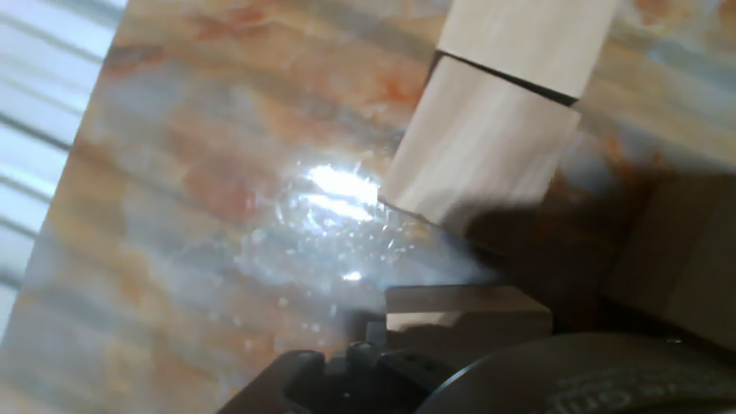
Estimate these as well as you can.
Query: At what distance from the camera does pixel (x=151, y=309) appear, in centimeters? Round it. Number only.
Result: 26
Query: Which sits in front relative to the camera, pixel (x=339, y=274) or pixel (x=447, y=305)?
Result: pixel (x=447, y=305)
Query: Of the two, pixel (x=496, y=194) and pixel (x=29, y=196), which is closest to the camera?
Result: pixel (x=496, y=194)
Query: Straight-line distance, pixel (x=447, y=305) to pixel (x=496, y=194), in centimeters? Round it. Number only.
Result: 5
